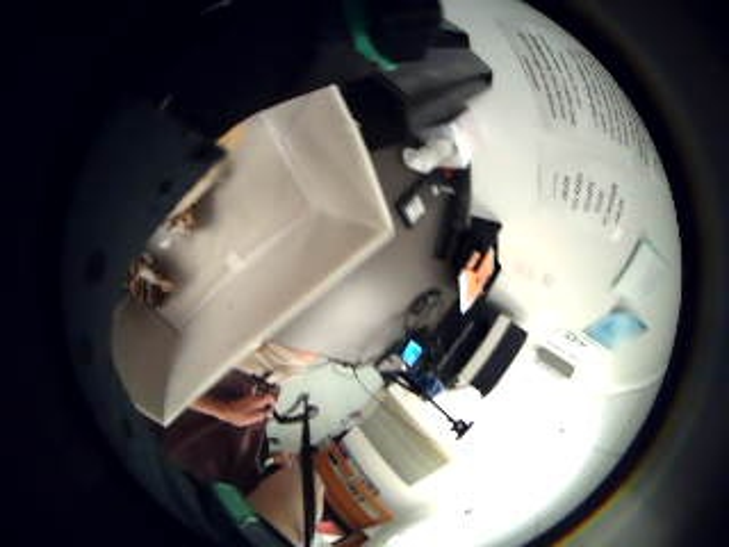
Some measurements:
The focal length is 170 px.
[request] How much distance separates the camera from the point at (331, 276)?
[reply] 12.6 centimetres
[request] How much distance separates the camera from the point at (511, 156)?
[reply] 30.3 centimetres
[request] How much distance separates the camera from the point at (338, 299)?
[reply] 39.2 centimetres
